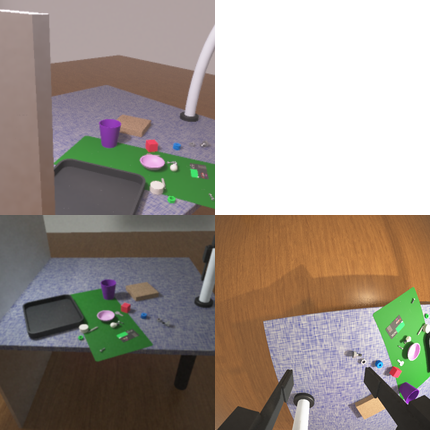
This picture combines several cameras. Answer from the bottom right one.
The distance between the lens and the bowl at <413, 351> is 15.9 in.
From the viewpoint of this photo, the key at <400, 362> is 16.1 in away.
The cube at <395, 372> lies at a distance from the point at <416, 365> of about 7.2 in.
